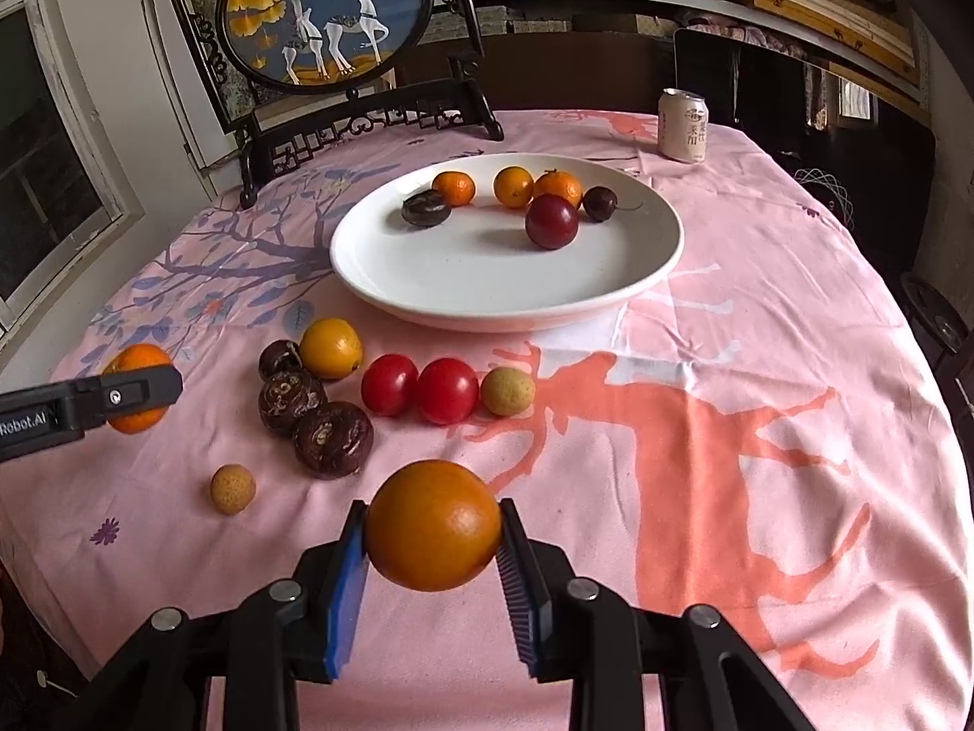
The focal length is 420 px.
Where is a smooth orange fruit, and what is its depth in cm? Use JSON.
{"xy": [432, 524], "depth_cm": 9.9}
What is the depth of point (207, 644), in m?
0.063
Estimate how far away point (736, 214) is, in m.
0.279
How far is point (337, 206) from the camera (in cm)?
40.9
